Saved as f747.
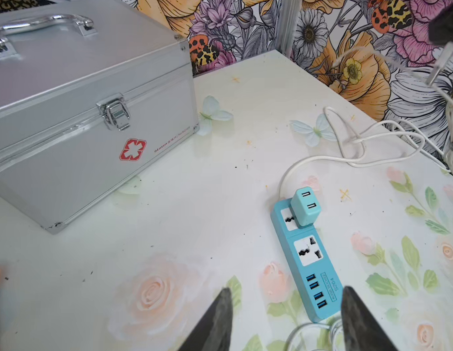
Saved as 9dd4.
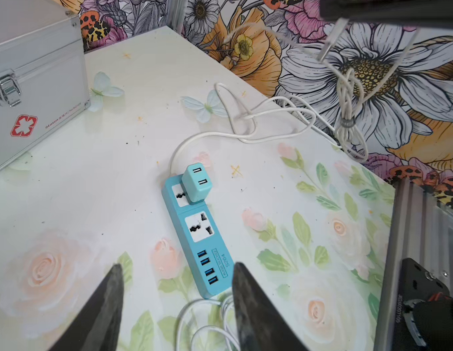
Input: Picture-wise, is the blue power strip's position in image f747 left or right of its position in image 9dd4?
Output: Right.
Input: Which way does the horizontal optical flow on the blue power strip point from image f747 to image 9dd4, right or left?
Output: Left.
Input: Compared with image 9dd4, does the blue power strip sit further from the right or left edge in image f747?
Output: Left.
